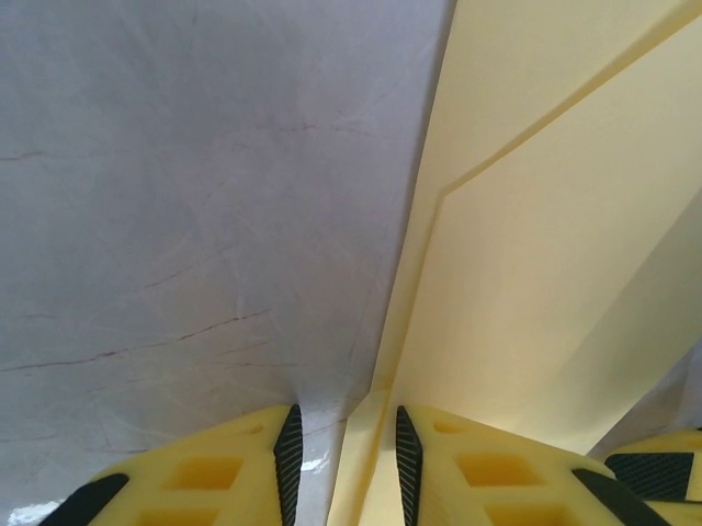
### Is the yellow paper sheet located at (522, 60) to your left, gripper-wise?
No

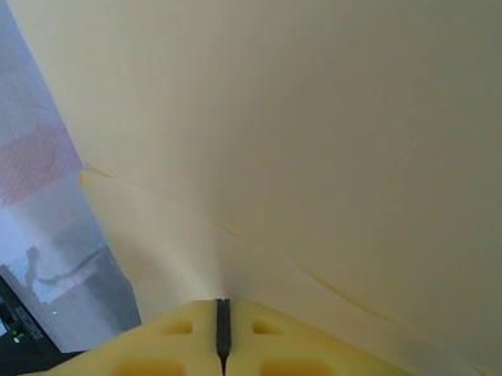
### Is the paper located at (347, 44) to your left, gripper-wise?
No

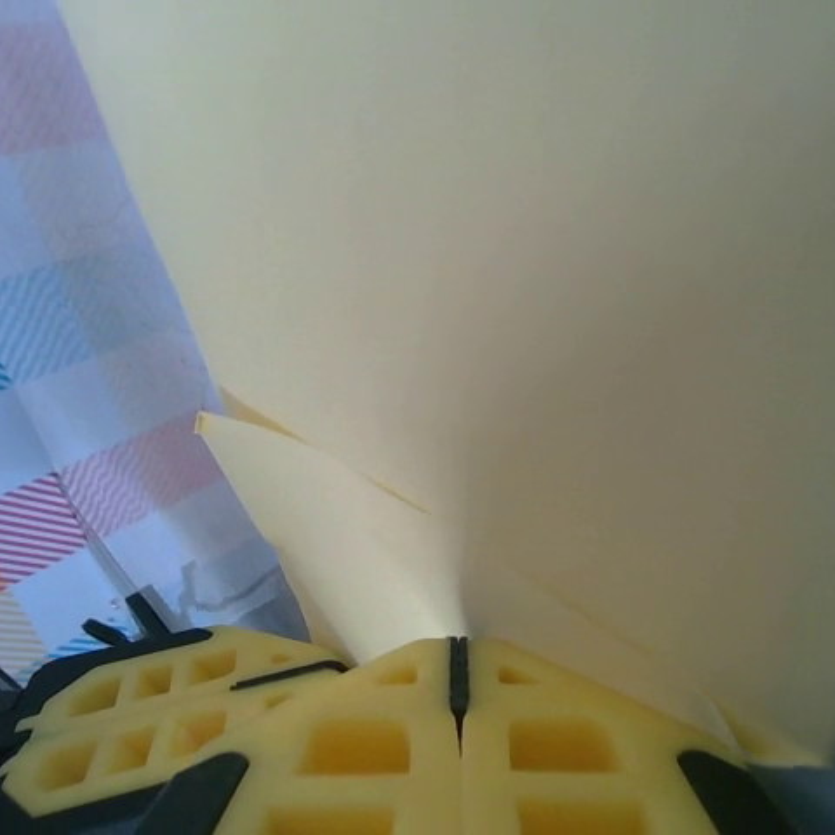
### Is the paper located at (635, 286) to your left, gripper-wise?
No

